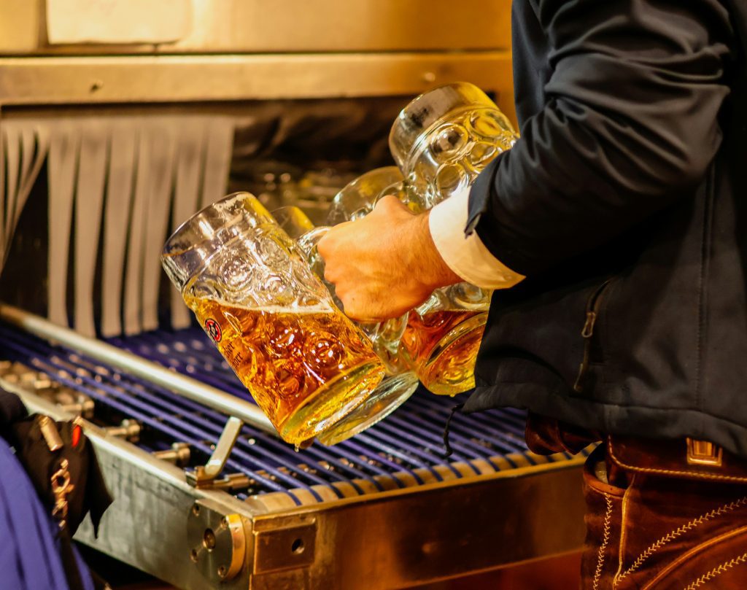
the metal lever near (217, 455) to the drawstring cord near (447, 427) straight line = 0.24 m
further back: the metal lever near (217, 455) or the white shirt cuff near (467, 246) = The metal lever
